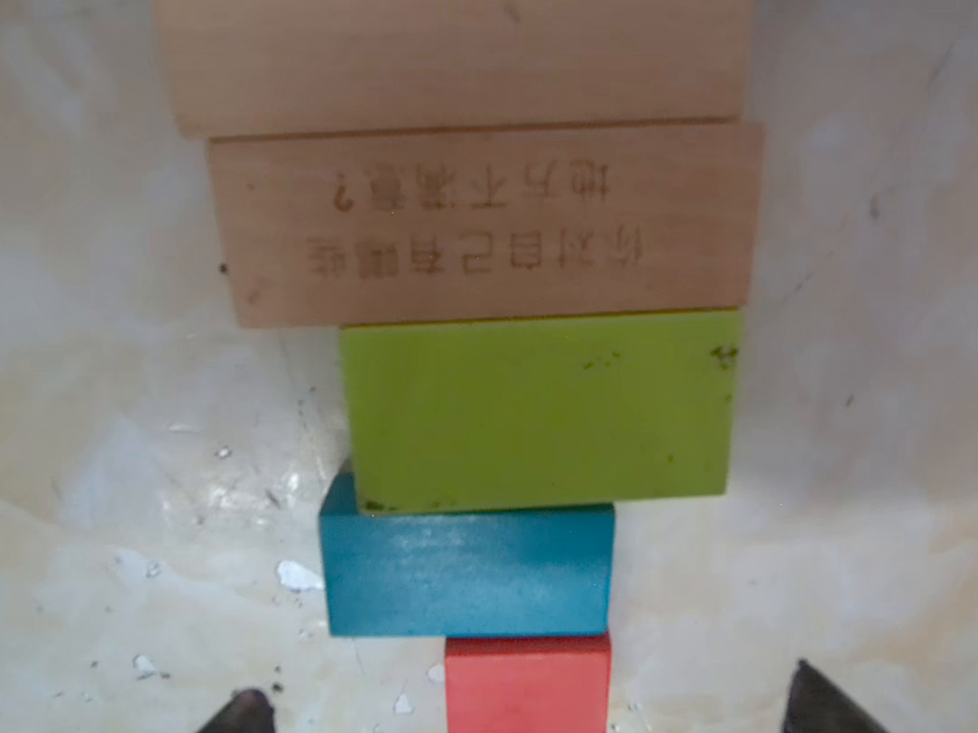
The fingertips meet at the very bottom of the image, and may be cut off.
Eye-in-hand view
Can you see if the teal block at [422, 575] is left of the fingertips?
Yes
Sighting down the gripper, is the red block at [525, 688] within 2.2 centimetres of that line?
Yes
